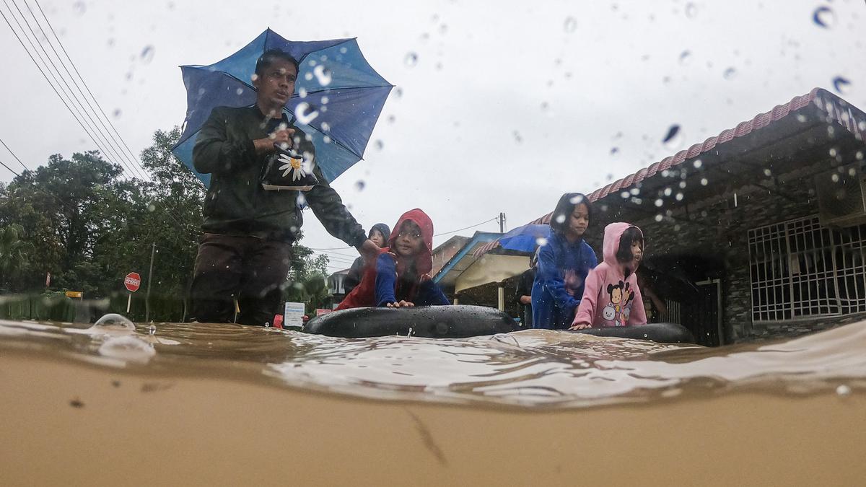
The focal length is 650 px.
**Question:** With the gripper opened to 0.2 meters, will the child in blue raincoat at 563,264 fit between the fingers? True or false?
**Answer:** false

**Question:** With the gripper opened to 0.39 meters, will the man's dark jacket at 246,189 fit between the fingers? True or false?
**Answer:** false

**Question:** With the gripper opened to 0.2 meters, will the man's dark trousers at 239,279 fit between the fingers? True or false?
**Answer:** false

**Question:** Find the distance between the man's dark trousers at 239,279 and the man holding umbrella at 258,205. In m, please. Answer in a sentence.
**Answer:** The straight-line distance between the man's dark trousers at 239,279 and the man holding umbrella at 258,205 is 0.32 meters.

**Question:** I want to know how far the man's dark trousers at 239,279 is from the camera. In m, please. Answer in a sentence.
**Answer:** In camera coordinates, the man's dark trousers at 239,279 has a depth of 2.69 meters.

